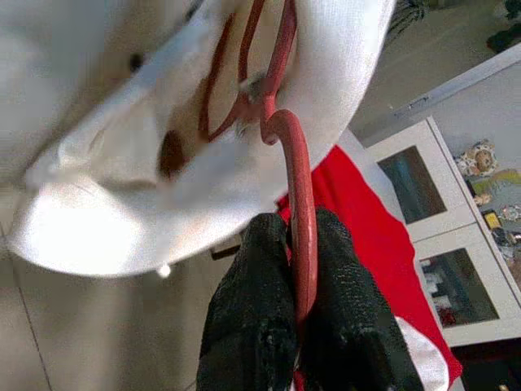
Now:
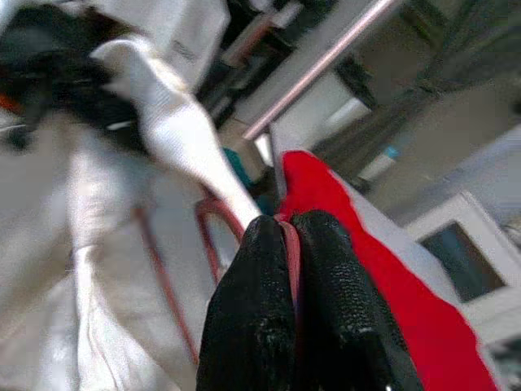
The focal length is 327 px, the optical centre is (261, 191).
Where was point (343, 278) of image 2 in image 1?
on the gripper
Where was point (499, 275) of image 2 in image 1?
[443, 201]
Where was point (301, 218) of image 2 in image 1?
on the gripper
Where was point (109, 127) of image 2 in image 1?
out of view
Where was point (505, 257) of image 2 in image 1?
[452, 185]
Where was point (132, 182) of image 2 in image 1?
out of view
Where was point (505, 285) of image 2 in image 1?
[445, 210]
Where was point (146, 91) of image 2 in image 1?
out of view
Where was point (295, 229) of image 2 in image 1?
on the gripper
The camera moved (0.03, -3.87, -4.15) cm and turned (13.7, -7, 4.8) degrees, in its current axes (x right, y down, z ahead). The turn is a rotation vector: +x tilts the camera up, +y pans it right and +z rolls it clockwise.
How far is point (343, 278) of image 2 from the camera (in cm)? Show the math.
In image 1: it moves with the camera, so can't triangulate
Depth by eye ≈ 6.3 cm
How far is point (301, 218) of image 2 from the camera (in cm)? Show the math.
In image 1: it moves with the camera, so can't triangulate
Depth by eye ≈ 8.7 cm
